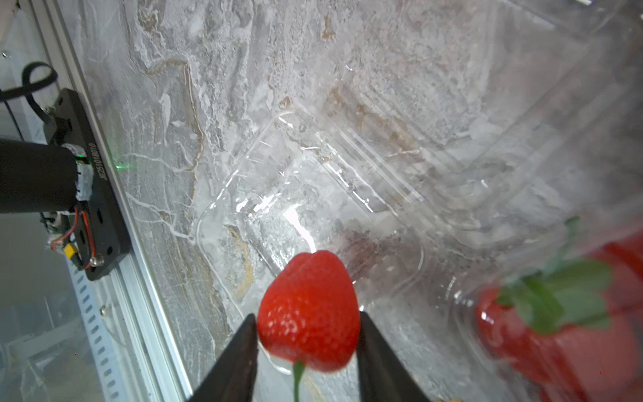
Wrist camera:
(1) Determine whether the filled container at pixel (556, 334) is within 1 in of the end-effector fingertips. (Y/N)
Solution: N
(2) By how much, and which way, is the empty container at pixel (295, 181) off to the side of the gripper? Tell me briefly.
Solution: Approximately 0.4 in to the left.
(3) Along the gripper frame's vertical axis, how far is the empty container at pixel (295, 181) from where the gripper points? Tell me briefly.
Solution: Go 1.2 in up.
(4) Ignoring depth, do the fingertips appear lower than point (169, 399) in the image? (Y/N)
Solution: N.
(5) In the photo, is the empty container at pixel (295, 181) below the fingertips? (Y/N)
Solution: N.
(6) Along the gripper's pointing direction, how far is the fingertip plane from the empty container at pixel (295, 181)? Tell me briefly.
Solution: The empty container at pixel (295, 181): 2.8 in.
